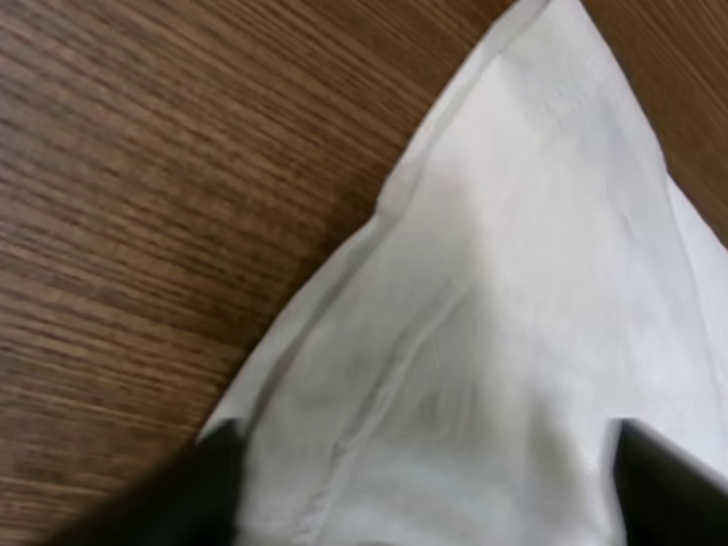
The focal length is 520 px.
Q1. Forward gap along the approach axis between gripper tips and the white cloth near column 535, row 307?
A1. I'd say 2.2 inches.

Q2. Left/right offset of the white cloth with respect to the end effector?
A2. About 1.2 inches right.

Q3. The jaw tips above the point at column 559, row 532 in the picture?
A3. Yes.

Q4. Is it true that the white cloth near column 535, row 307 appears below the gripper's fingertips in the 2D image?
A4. No.

